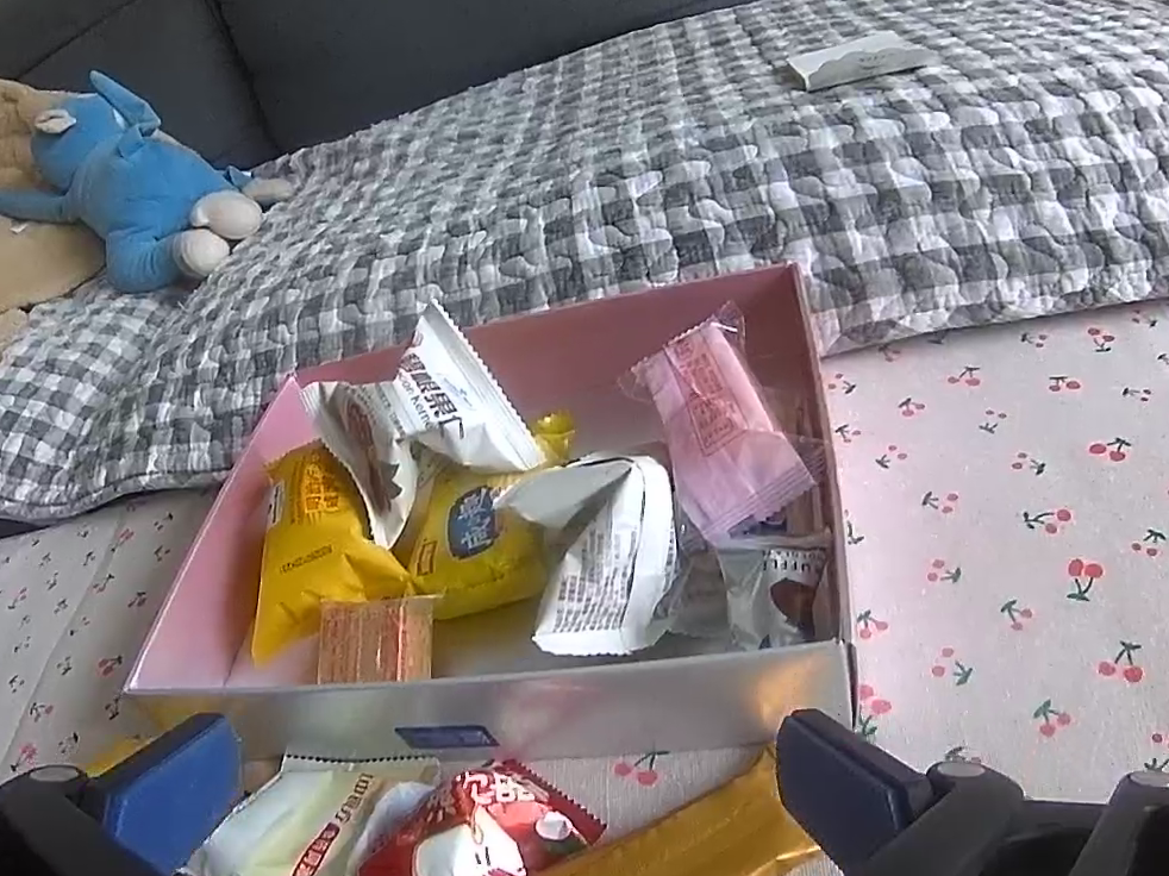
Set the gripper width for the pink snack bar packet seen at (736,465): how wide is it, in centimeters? Best guess: 3.6 centimeters.
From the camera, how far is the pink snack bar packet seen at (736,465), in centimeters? Estimated at 26.8 centimeters.
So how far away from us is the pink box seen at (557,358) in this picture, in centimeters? Roughly 39.8 centimeters from the viewpoint.
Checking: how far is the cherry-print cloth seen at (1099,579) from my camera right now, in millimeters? Somewhere near 238 millimeters.
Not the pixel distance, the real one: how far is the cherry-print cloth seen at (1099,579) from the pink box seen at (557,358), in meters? I'd say 0.249 meters.
